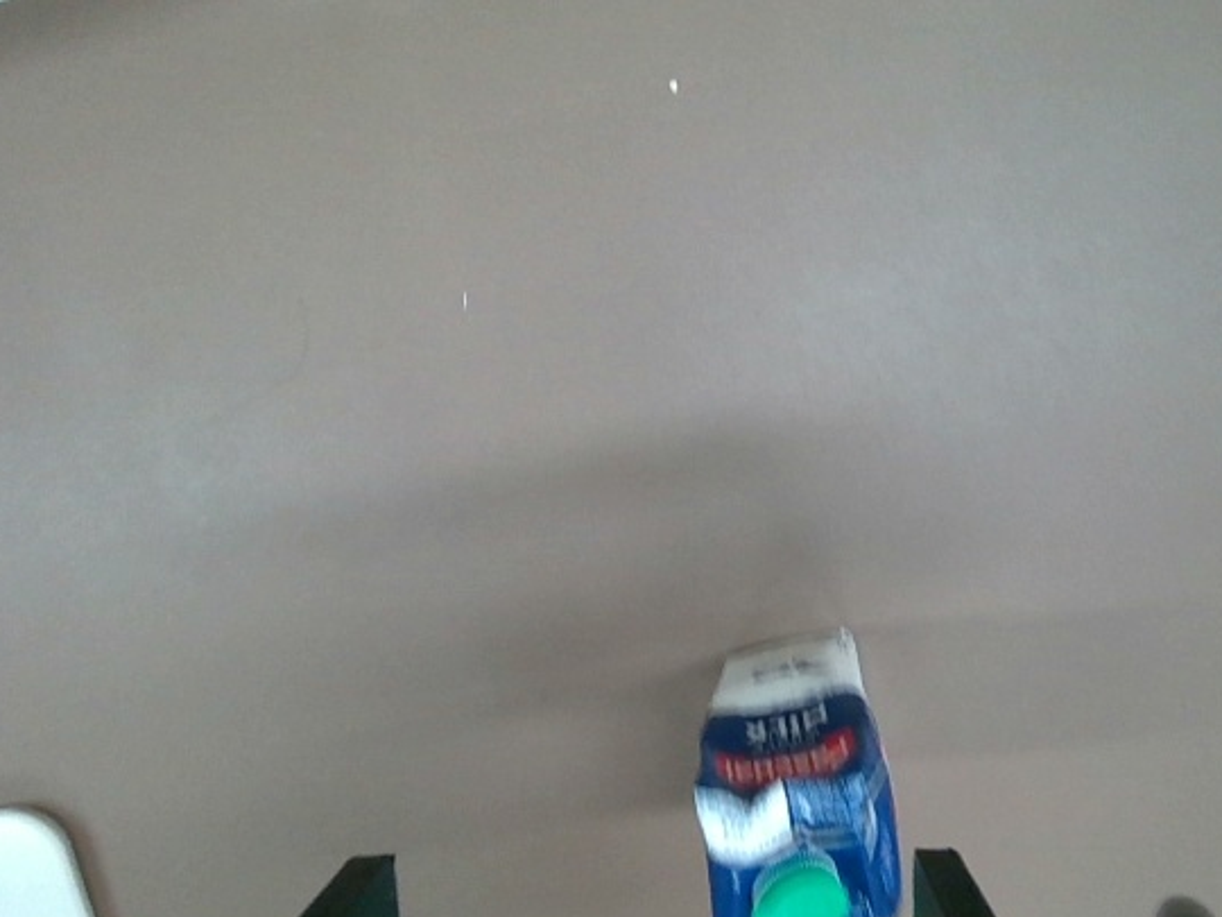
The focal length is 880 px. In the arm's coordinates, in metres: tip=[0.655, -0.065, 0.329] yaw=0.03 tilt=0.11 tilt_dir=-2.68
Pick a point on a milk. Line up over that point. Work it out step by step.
Milk: at (795, 791)
Spot straight below the gripper: (746, 559)
Error right in the image ≈ 0.026 m
Error up in the image ≈ -0.055 m
Image right, in the arm's axes = (cos(yaw), sin(yaw)) = (cos(0.03), sin(0.03)) = (1.000, 0.030)
Image up, in the arm's axes = (-sin(yaw), cos(yaw)) = (-0.030, 1.000)
Move = error right * image right + error up * image up = 0.026 * (1.000, 0.030) + (-0.055) * (-0.030, 1.000) = (0.028, -0.054) m
Target = tip + move = (0.655, -0.065) + (0.028, -0.054) = (0.683, -0.119) m
Distance to move = sqrt(0.028^2 + (-0.054)^2) = 0.061 m
Lined up to begin with (within 0.02 m)? 0.061 >= 0.02, so no
